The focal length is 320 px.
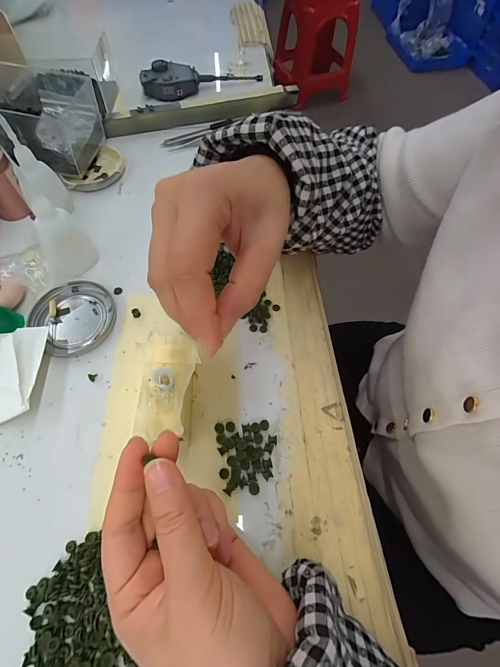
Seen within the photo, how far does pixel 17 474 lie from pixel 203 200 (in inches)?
9.68

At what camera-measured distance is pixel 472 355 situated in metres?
0.225

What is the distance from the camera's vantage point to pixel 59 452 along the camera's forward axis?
23.9cm

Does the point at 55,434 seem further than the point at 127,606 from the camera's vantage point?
Yes

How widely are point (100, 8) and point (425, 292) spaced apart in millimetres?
1020

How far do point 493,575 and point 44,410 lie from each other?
0.323 m

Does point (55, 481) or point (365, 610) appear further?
point (55, 481)

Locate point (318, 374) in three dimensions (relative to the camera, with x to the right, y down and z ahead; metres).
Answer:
(0.056, 0.035, 0.279)

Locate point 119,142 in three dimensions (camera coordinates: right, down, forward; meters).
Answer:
(-0.182, -0.262, 0.410)

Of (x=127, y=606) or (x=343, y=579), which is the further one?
(x=343, y=579)

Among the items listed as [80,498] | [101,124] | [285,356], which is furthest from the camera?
[101,124]

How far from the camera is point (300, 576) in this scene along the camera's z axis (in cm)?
17.2

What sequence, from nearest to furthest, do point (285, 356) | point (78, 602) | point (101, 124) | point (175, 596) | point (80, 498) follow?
point (175, 596) < point (78, 602) < point (80, 498) < point (285, 356) < point (101, 124)

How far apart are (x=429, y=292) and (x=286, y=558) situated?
224 millimetres

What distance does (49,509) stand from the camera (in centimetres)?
22.3

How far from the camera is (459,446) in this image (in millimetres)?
225

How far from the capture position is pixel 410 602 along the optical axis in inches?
15.45

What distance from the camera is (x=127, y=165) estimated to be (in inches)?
15.39

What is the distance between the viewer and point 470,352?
0.744ft

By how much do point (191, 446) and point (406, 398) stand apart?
18.5 cm

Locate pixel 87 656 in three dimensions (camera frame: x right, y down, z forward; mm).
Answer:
(-97, 189, 186)

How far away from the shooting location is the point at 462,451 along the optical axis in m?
0.223

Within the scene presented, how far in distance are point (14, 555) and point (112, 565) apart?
0.395 ft
